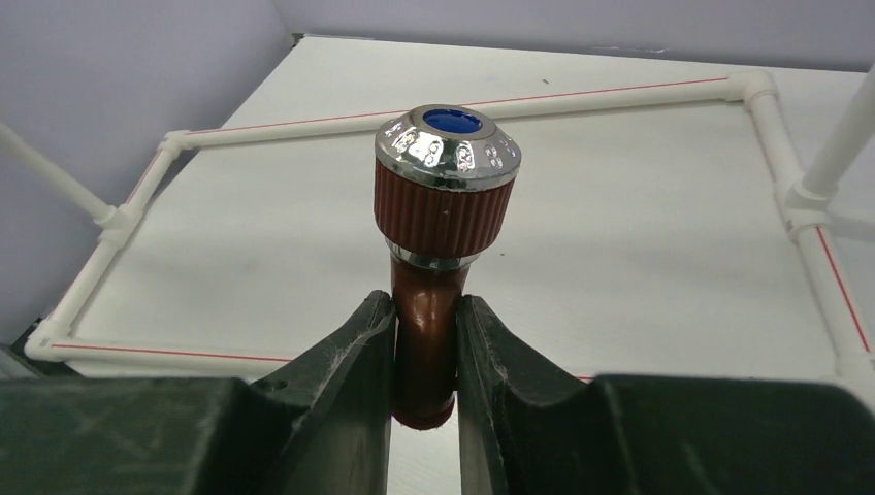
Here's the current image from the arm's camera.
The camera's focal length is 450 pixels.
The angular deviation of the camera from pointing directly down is 35°.
